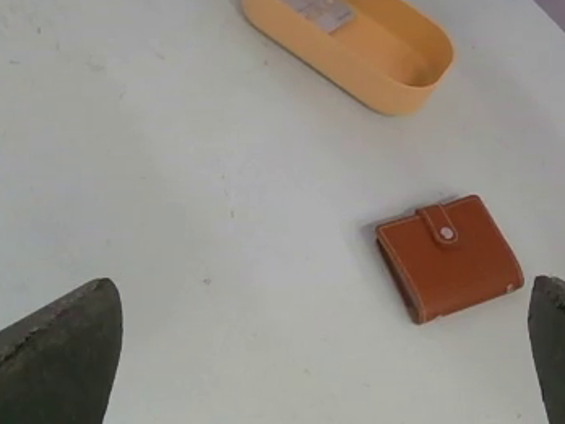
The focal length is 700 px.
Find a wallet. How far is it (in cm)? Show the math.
Location: (445, 247)
Opposite edges: (429, 206), (469, 305)
Apparent size = sqrt((469 - 429)^2 + (305 - 206)^2) = 107 px
True size: about 8.0 cm
Distance from the camera = focal length * true size / apparent size = 700 * 8.0 / 107 = 52.3 cm
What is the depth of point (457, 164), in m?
0.60
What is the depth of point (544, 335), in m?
0.14
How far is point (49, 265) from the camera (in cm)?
42.6
